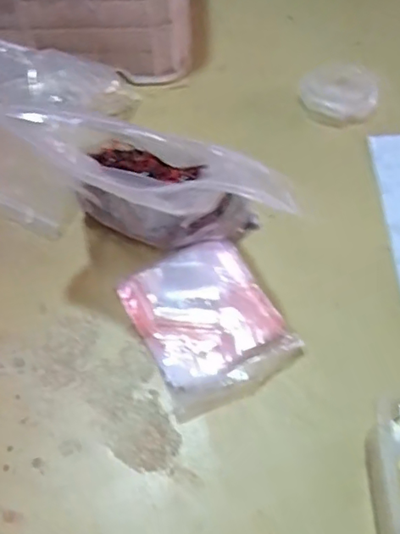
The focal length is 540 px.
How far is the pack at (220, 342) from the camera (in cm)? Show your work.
Edge pixels: (179, 250), (250, 393)
Physical size ≈ 19.4 cm
Size in the image = √((250 − 179)² + (393 − 250)²) = 160 px
Distance from the camera = focal length × physical size / size in the image = 540 × 19.4 / 160 = 65.5 cm
